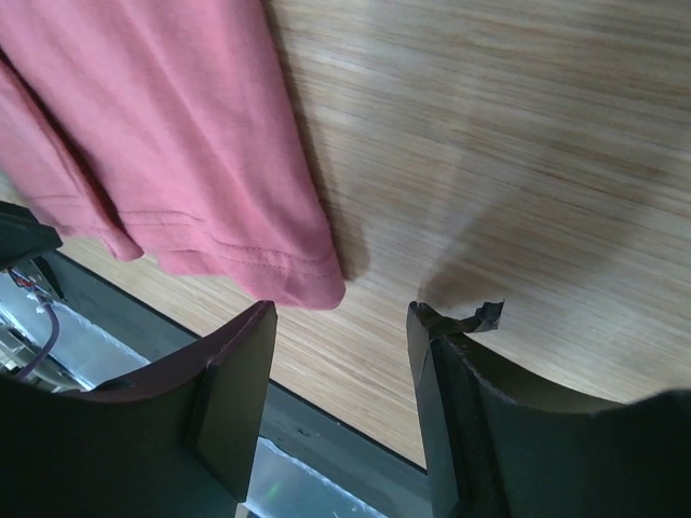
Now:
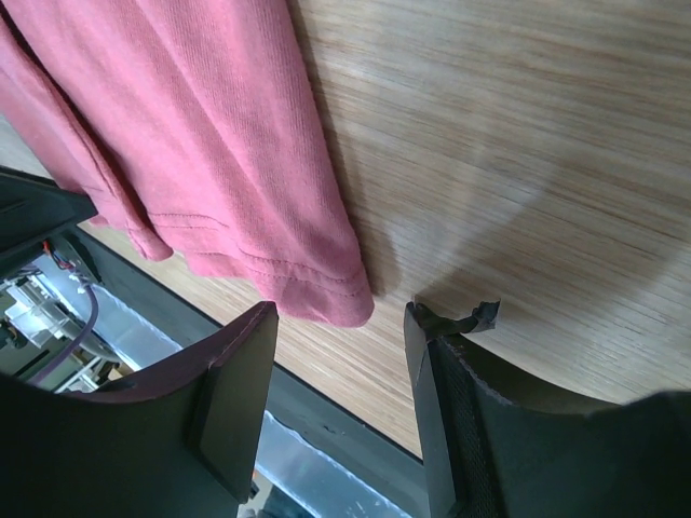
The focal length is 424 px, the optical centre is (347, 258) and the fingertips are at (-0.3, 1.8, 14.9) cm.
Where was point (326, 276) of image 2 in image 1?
[298, 259]
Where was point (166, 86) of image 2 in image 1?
[141, 78]
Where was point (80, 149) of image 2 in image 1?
[47, 148]
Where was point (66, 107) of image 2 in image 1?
[33, 105]
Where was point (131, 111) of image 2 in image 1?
[103, 107]
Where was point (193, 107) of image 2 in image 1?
[167, 97]
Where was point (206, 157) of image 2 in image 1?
[180, 148]
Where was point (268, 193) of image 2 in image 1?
[242, 177]
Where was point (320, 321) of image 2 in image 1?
[293, 305]
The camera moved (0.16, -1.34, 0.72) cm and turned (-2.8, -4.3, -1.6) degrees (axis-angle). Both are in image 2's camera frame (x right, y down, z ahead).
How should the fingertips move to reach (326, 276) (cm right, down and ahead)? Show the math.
In image 1: (298, 259)
Lens distortion: small
With the camera's turn undone = (298, 259) rotated by (2.8, 4.3, 1.6) degrees = (330, 237)
Disparity in y = 237 - 276 = -39 px
Pixels from centre = 237 - 258 = -21 px
Depth = (focal length × move down - pixels from centre × move ahead) / disparity = (424 × (-1.34) - (-21) × 0.72) / (-39) = (-568.16 - (-15.12)) / (-39) = -553.04 / (-39) = 14.2 cm
Right of the camera = (x - centre x) × depth / focal length = (326 - 347) × 14.2 / 424 = -0.7 cm
Down from the camera = (y - centre y) × depth / focal length = (276 - 258) × 14.2 / 424 = 0.6 cm
From the fingertips = (right, down, depth) - fingertips = (-0.7, 0.6, 14.2) - (-0.3, 1.8, 14.9) = (-0.4, -1.2, -0.7) cm
Is that point where the fingertips would close? maybe
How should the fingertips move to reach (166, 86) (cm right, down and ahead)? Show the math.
In image 1: (141, 78)
Lens distortion: small
With the camera's turn undone = (141, 78) rotated by (2.8, 4.3, 1.6) degrees = (180, 54)
Disparity in y = 54 - 86 = -32 px
Pixels from centre = 54 - 258 = -204 px
Depth = (focal length × move down - pixels from centre × move ahead) / disparity = (424 × (-1.34) - (-204) × 0.72) / (-32) = (-568.16 - (-146.88)) / (-32) = -421.28 / (-32) = 13.2 cm
Right of the camera = (x - centre x) × depth / focal length = (166 - 347) × 13.2 / 424 = -5.6 cm
Down from the camera = (y - centre y) × depth / focal length = (86 - 258) × 13.2 / 424 = -5.4 cm
From the fingertips = (right, down, depth) - fingertips = (-5.6, -5.4, 13.2) - (-0.3, 1.8, 14.9) = (-5.3, -7.2, -1.7) cm
Is that point where the fingertips would close? no
